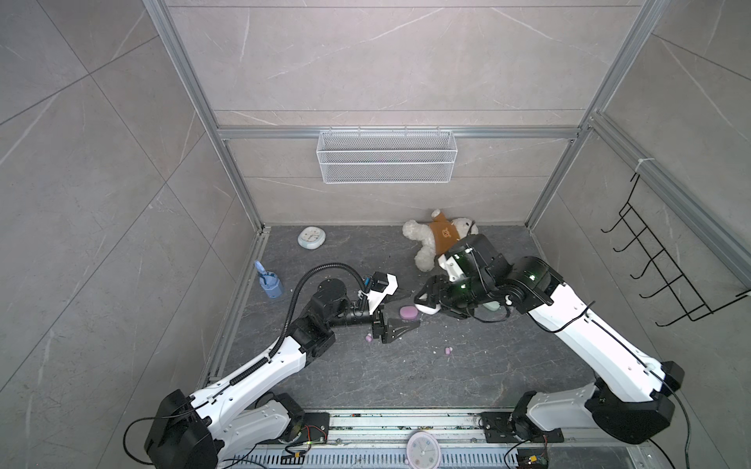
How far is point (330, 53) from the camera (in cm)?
77.5
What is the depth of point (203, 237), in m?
0.900
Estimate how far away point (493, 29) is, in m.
0.737
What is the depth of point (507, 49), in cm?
77.2
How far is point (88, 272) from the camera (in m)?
0.545
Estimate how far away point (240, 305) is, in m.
1.007
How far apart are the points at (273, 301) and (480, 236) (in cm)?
77.2
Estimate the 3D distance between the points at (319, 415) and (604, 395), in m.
0.640
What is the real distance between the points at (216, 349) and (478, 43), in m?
1.204
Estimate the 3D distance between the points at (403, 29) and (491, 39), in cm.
23.6
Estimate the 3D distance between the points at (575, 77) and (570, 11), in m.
0.180
